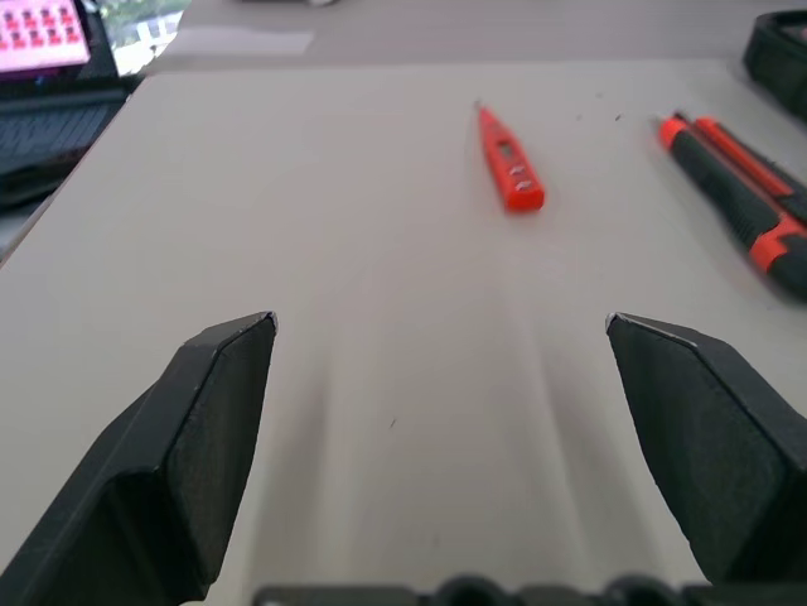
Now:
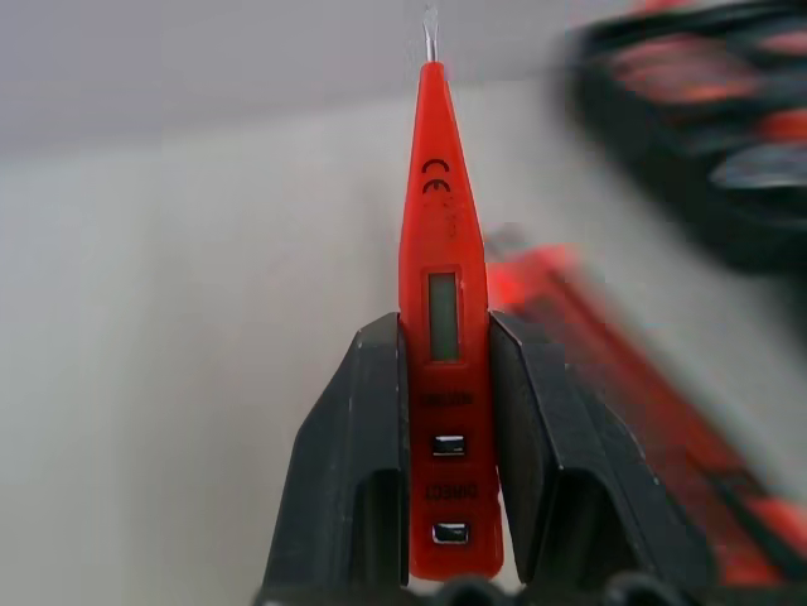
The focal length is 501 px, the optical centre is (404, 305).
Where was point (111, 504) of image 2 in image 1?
[452, 156]
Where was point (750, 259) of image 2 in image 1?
out of view
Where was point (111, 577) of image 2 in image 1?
[453, 172]
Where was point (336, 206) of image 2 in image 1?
[564, 89]
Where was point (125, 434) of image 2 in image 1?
[457, 141]
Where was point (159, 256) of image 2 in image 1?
[470, 96]
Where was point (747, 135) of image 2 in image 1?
out of view
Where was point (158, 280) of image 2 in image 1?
[470, 102]
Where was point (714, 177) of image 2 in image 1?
out of view
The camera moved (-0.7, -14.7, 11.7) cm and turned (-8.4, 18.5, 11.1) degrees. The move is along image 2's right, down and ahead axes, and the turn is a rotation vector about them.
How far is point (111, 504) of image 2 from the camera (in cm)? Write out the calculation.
Match in image 1: (452, 156)
Lens distortion: small
With the camera's turn undone = (452, 156) rotated by (8.4, -18.5, -11.1) degrees = (246, 75)
Shift in y = 75 - 504 = -429 px
Pixels from centre = 75 - 305 = -230 px
Depth = (focal length × move down - pixels from centre × move ahead) / shift = (501 × (-14.7) - (-230) × 11.7) / (-429) = (-7364.7 - (-2691)) / (-429) = -4673.7 / (-429) = 10.9 cm
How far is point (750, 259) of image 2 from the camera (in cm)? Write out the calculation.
Match in image 1: out of view, so can't triangulate
Estimated depth ≈ 16.8 cm
